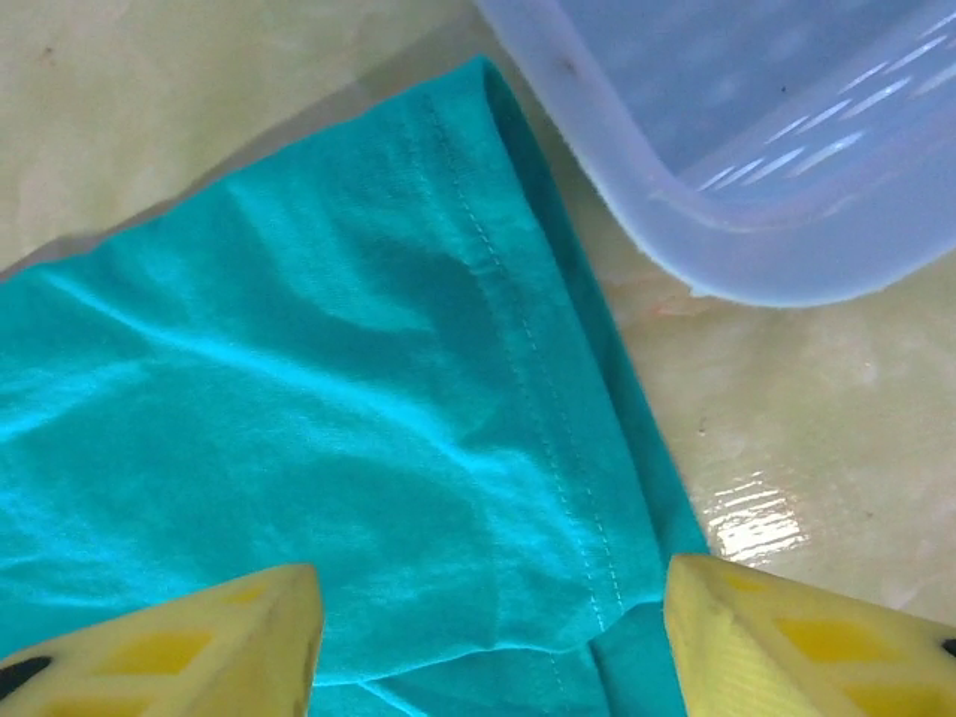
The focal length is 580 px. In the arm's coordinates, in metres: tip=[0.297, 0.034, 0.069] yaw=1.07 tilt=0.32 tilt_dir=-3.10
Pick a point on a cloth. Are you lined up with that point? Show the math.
Cloth: pixel (350, 365)
Where the gripper would land: (524, 481)
Gap right in the image ≈ -0.043 m
Gap up in the image ≈ 0.028 m
Image right, in the arm's axes = (cos(yaw), sin(yaw)) = (cos(1.07), sin(1.07)) = (0.480, 0.877)
Image up, in the arm's axes = (-sin(yaw), cos(yaw)) = (-0.877, 0.480)
Move = gap right × image right + gap up × image up = -0.043 × (0.480, 0.877) + 0.028 × (-0.877, 0.480) = (-0.045, -0.024) m
Goal = tip + move = (0.297, 0.034) + (-0.045, -0.024) = (0.252, 0.010) m
Length of the move = √((-0.045)² + (-0.024)²) = 0.051 m
Lined up (within 0.02 m)? 0.051 ≥ 0.02, so no
